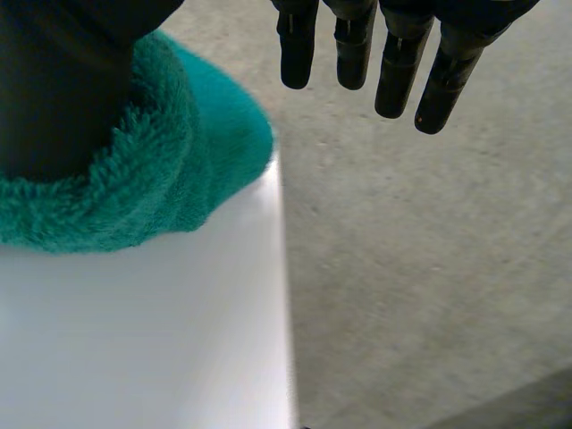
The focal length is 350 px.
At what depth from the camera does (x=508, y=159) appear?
1.839 feet

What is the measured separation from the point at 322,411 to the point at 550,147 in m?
0.79

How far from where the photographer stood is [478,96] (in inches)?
20.12

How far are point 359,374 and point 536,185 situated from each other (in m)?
0.56

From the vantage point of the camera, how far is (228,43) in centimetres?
46.9

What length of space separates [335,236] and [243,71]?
1.024ft

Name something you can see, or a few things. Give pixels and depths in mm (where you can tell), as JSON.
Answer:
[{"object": "towel", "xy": [193, 155]}, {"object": "grey floor", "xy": [402, 269], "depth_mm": 667}]

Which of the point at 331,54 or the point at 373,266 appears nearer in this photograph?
the point at 331,54

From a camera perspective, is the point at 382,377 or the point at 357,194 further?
the point at 382,377

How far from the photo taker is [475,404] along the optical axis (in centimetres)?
91.8

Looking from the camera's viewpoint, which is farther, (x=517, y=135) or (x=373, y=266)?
(x=373, y=266)

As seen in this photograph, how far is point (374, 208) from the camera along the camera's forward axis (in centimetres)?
59.9

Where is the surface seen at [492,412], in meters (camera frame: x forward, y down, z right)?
(0.936, 0.540, 0.562)

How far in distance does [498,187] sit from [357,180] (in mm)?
239

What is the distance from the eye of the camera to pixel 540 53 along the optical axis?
48.4 cm

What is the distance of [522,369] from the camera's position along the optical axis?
842mm

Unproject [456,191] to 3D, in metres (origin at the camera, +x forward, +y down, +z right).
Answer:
(0.587, -0.033, 0.290)

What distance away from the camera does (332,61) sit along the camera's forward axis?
1.582 feet
